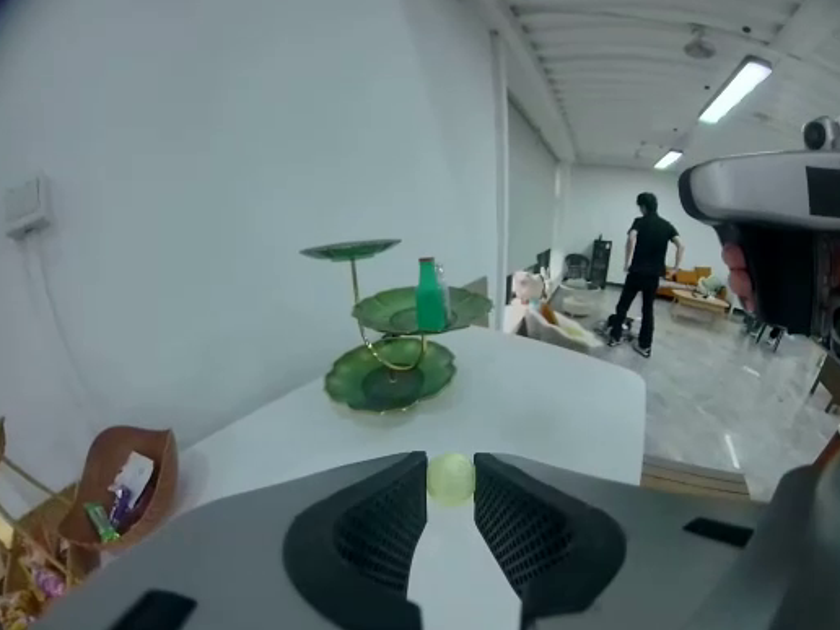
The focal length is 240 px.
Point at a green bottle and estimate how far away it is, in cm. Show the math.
Position in the image: (432, 295)
Edge pixels: (432, 258), (432, 331)
Size in pixels = 331 - 258 = 73 px
True size: about 9.4 cm
Depth = focal length * true size / size in pixels = 240 * 9.4 / 73 = 30.9 cm
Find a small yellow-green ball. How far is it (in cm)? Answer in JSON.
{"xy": [450, 481], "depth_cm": 10.7}
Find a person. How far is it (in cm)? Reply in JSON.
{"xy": [643, 272], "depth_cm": 228.7}
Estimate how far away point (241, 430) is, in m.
0.357
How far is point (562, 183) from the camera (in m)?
4.447
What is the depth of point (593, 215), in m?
4.730
